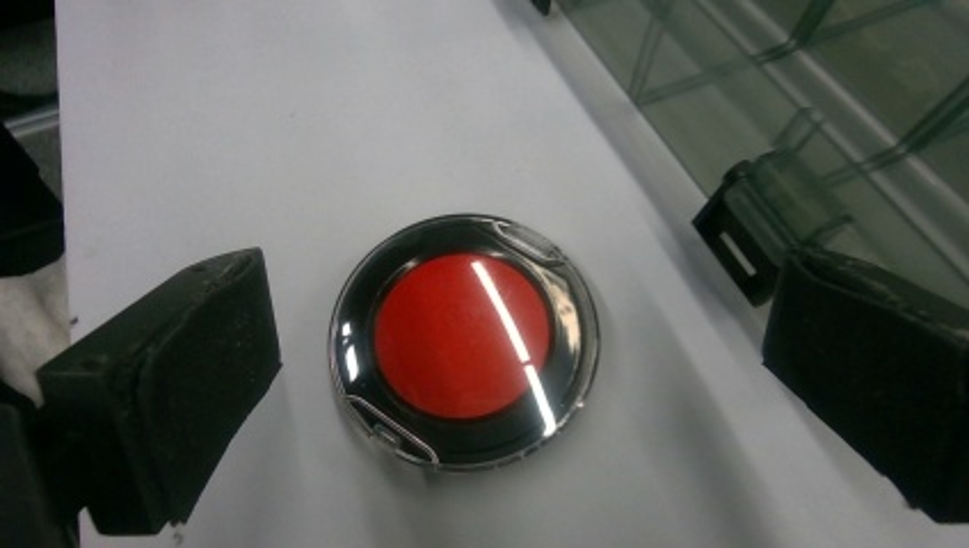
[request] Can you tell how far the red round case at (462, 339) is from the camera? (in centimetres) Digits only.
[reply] 11.6
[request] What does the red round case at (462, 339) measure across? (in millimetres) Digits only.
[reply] 61
